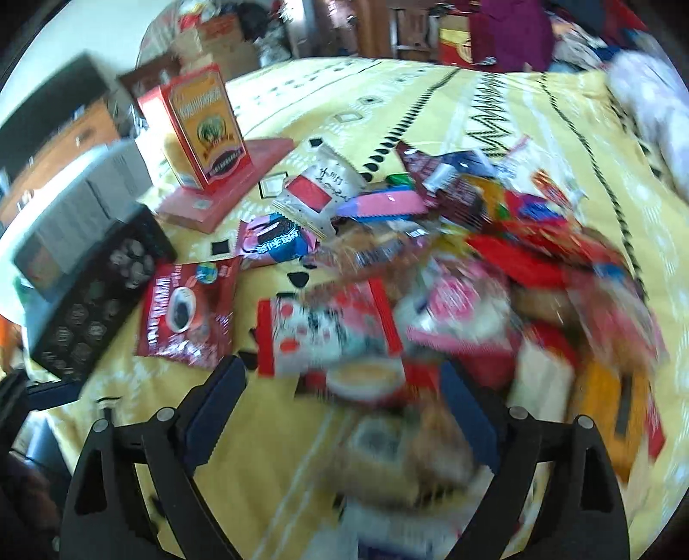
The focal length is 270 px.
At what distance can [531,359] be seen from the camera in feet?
0.335

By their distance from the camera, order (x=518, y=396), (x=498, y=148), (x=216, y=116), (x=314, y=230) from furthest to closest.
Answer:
(x=498, y=148) → (x=216, y=116) → (x=314, y=230) → (x=518, y=396)

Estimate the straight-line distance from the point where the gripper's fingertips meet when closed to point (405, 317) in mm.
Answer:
46

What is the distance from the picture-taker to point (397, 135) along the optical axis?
12.22 inches

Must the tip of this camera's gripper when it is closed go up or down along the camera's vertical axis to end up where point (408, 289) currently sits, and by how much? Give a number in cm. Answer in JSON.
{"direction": "up", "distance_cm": 3.5}

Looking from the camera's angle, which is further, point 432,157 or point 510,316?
point 432,157

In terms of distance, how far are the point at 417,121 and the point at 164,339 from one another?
42.0 cm

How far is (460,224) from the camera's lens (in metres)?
0.164

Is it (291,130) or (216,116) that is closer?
(216,116)

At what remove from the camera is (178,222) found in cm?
25.6

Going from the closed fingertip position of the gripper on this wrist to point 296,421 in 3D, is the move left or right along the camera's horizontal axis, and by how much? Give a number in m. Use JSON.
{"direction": "left", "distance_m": 0.028}

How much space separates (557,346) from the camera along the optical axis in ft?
0.359

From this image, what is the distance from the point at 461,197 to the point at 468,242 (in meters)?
0.032

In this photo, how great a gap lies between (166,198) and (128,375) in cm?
23.4

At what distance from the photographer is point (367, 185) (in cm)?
20.8

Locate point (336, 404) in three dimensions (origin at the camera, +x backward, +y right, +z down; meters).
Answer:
(-0.139, -0.004, 0.067)

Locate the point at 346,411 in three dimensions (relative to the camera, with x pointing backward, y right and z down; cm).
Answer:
(-13.6, 0.2, 6.9)

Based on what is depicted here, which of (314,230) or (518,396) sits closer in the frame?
(518,396)

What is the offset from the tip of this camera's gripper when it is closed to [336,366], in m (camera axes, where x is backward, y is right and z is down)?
(-0.001, -0.004, 0.004)

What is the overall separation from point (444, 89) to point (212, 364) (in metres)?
0.652

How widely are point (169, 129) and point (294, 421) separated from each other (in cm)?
28.2

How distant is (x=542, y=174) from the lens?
0.628 ft

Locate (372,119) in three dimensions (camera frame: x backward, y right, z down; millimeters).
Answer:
(-344, 45, -253)

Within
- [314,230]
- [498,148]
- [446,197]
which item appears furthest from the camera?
[498,148]

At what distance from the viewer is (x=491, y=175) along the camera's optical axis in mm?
223

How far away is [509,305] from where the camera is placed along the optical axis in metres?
0.128

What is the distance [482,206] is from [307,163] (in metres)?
0.210
